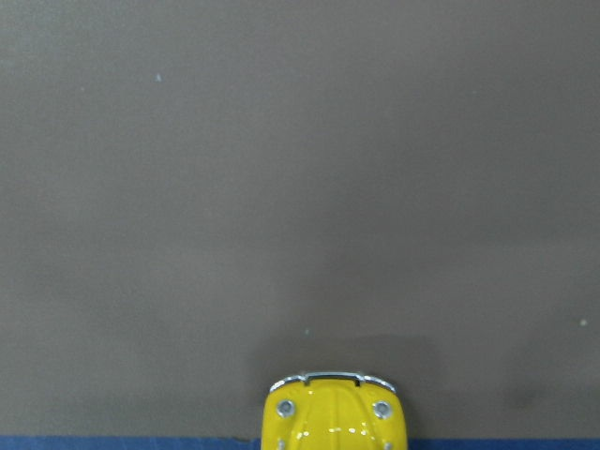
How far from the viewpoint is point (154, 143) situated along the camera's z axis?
15.3 centimetres

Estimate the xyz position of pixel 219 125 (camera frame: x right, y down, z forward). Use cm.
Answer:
(-2.8, -3.6, 15.3)

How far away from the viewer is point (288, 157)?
15.4 centimetres

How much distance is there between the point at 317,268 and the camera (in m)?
0.16

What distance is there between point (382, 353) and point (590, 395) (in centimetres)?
8.0

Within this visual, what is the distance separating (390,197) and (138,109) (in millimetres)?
94

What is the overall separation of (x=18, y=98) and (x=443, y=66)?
14.9 centimetres

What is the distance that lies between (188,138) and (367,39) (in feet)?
0.23

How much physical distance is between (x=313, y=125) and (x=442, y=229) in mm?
59

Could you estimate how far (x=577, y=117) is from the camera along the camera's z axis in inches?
6.00

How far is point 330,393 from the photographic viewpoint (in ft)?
0.47

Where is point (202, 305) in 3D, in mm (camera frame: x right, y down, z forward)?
(-35, 29, 159)

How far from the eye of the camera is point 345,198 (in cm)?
15.5

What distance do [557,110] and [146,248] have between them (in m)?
0.15

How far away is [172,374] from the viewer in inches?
6.35

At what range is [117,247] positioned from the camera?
0.514 ft

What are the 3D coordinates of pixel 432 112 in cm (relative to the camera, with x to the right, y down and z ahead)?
(4.6, -4.0, 15.2)

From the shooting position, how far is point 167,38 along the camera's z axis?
15.0cm
